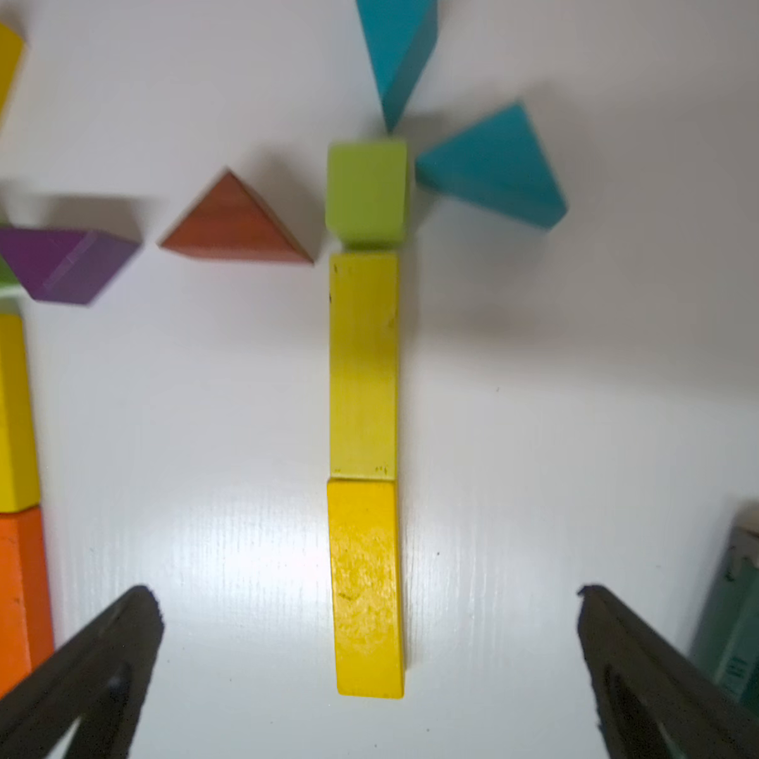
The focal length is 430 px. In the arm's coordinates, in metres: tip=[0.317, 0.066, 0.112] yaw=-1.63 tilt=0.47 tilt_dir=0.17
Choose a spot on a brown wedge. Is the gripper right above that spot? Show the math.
Brown wedge: at (237, 223)
Going straight down, the gripper lands at: (387, 496)
Error right in the picture ≈ -0.061 m
Error up in the picture ≈ 0.106 m
Picture right, in the arm's axes = (cos(yaw), sin(yaw)) = (cos(-1.63), sin(-1.63)) = (-0.059, -0.998)
Picture up, in the arm's axes = (-sin(yaw), cos(yaw)) = (0.998, -0.059)
Move = error right × picture right + error up × picture up = -0.061 × (-0.059, -0.998) + 0.106 × (0.998, -0.059) = (0.109, 0.055) m
Goal = tip + move = (0.317, 0.066) + (0.109, 0.055) = (0.426, 0.121) m
Distance to move = √(0.109² + 0.055²) = 0.122 m
Lined up (within 0.02 m)? 0.122 ≥ 0.02, so no
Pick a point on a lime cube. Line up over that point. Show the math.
Lime cube: at (367, 191)
Going straight down, the gripper lands at: (387, 496)
Error right in the picture ≈ -0.008 m
Error up in the picture ≈ 0.116 m
Picture right, in the arm's axes = (cos(yaw), sin(yaw)) = (cos(-1.63), sin(-1.63)) = (-0.059, -0.998)
Picture up, in the arm's axes = (-sin(yaw), cos(yaw)) = (0.998, -0.059)
Move = error right × picture right + error up × picture up = -0.008 × (-0.059, -0.998) + 0.116 × (0.998, -0.059) = (0.116, 0.001) m
Goal = tip + move = (0.317, 0.066) + (0.116, 0.001) = (0.433, 0.067) m
Distance to move = √(0.116² + 0.001²) = 0.116 m
Lined up already (within 0.02 m)? 0.116 ≥ 0.02, so no
